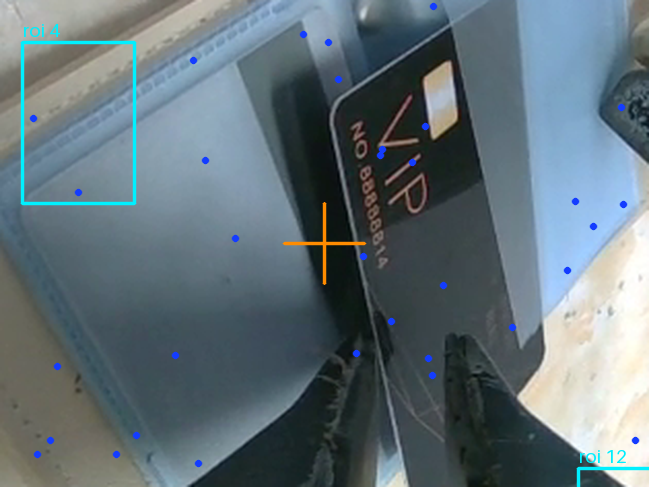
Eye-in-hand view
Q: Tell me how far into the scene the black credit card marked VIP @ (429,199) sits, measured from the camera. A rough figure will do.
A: 151 millimetres.
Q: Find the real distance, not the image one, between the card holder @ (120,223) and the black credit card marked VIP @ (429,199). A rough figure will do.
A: 56 millimetres.
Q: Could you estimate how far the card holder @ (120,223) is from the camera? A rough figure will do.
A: 118 millimetres.
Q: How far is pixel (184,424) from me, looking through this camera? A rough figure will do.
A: 134 millimetres.
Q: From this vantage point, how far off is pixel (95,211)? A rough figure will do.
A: 115 millimetres.
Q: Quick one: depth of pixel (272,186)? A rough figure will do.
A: 132 millimetres.
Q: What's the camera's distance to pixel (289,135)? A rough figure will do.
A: 132 millimetres.
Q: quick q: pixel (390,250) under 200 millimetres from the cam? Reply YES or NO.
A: YES.
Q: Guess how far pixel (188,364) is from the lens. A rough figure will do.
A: 131 millimetres.
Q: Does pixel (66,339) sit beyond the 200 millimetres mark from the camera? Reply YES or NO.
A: NO.
